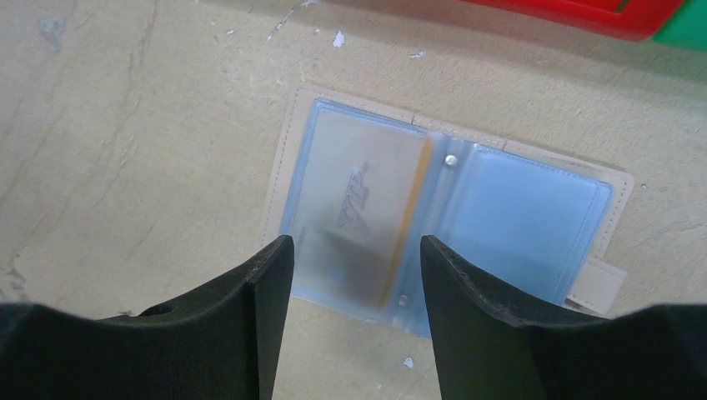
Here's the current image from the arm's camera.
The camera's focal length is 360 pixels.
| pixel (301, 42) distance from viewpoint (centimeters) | 16.9 |
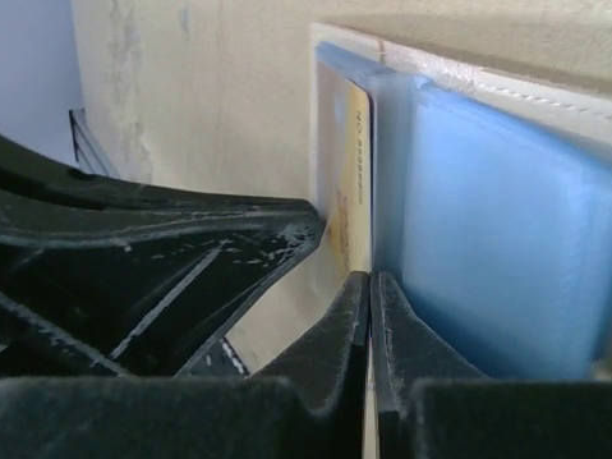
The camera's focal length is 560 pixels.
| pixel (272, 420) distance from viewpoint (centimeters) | 3.4 |
